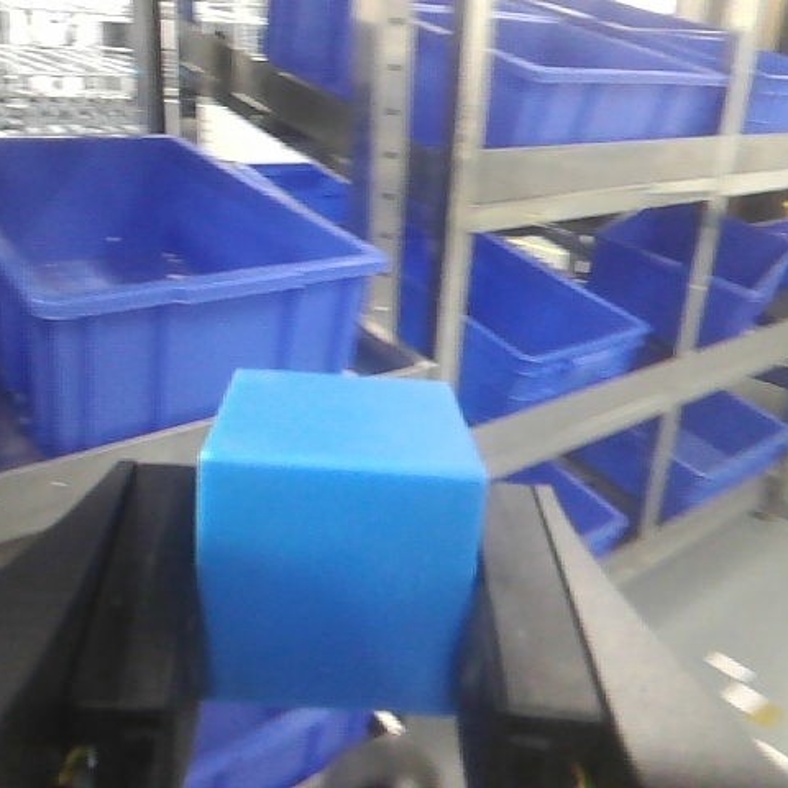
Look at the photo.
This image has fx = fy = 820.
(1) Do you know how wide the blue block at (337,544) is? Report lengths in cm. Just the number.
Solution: 3.2
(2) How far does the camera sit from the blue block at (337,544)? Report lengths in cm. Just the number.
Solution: 9.3
